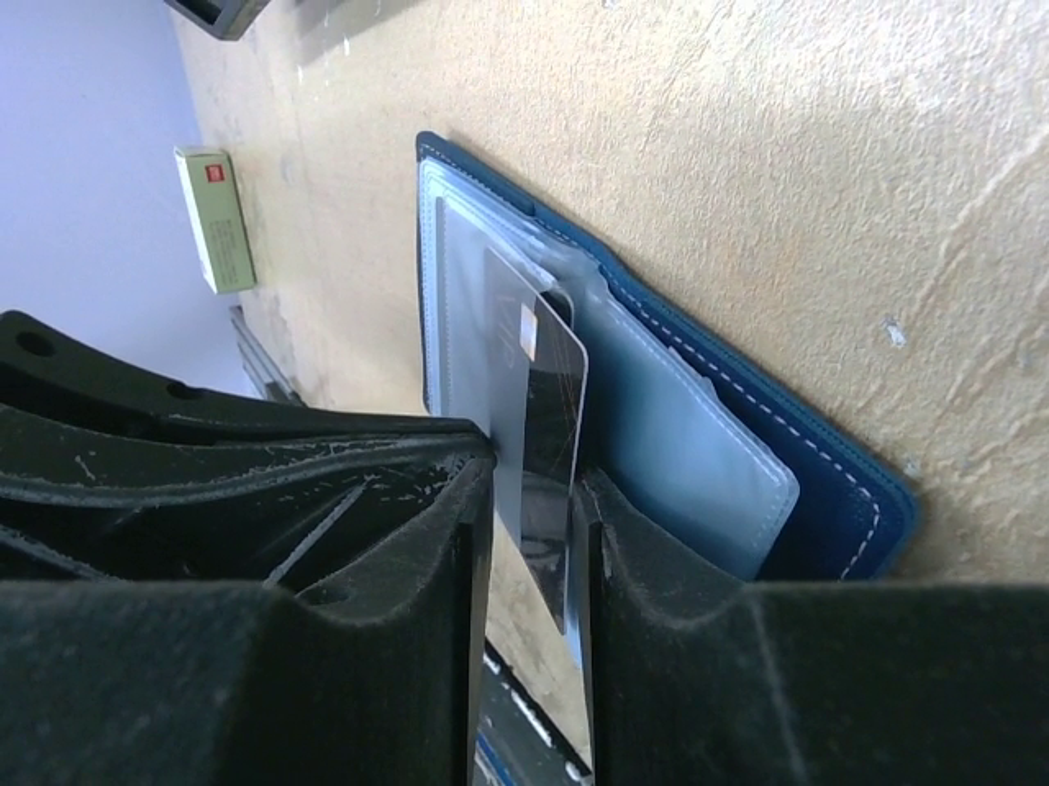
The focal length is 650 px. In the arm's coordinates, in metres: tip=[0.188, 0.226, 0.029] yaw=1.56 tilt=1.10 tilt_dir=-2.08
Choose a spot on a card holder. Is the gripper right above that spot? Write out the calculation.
Card holder: at (849, 523)
Where the gripper would land: (547, 464)
Error right in the image ≈ 0.067 m
Error up in the image ≈ 0.021 m (measured in the arm's xy plane; from this camera angle, the point appears below the landing spot)
Image right, in the arm's axes = (cos(yaw), sin(yaw)) = (cos(1.56), sin(1.56)) = (0.011, 1.000)
Image up, in the arm's axes = (-sin(yaw), cos(yaw)) = (-1.000, 0.011)
Move = error right × image right + error up × image up = 0.067 × (0.011, 1.000) + 0.021 × (-1.000, 0.011) = (-0.020, 0.067) m
Goal = tip + move = (0.188, 0.226) + (-0.020, 0.067) = (0.168, 0.293) m
Length of the move = √((-0.020)² + 0.067²) = 0.070 m
Lined up (within 0.02 m)? 0.070 ≥ 0.02, so no
